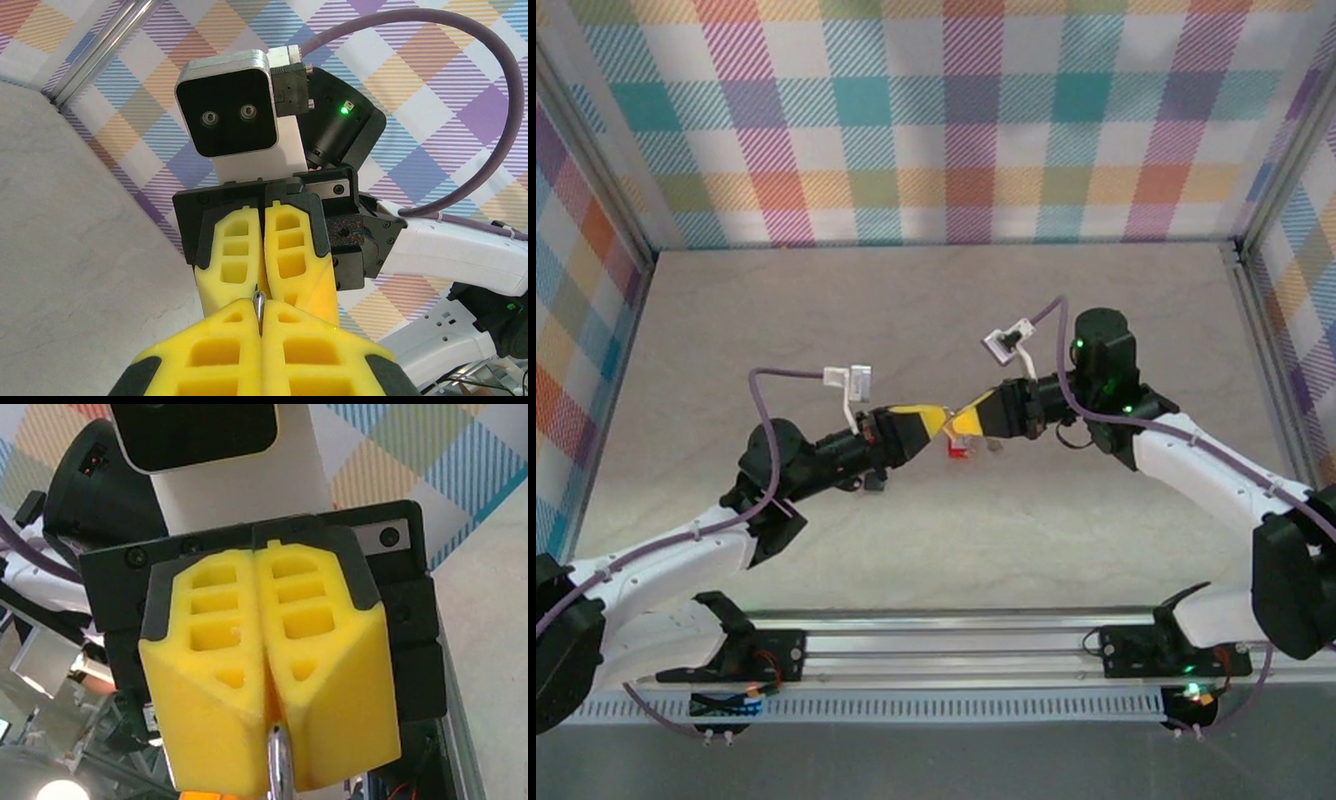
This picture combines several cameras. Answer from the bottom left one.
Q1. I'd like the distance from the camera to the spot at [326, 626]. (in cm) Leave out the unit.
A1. 11.3

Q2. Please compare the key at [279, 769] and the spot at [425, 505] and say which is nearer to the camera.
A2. key at [279, 769]

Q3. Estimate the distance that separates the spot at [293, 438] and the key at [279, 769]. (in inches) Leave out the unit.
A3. 4.0

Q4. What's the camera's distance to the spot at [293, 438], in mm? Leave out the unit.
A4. 157

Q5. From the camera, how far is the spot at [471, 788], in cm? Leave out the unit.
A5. 42.8

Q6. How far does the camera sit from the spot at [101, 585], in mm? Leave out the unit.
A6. 161

